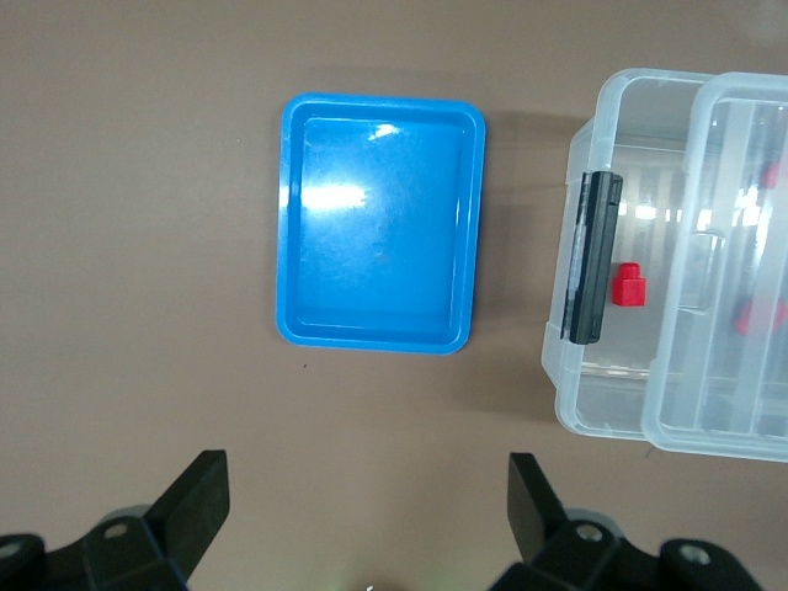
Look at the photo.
1. In comparison with the red block @ (632, 285), is the tray @ (376, 339) positioned left or right in the photo?
left
2. Is the tray @ (376, 339) too wide to go between the gripper's fingers at their full opening of 43cm? Answer yes or no.
No
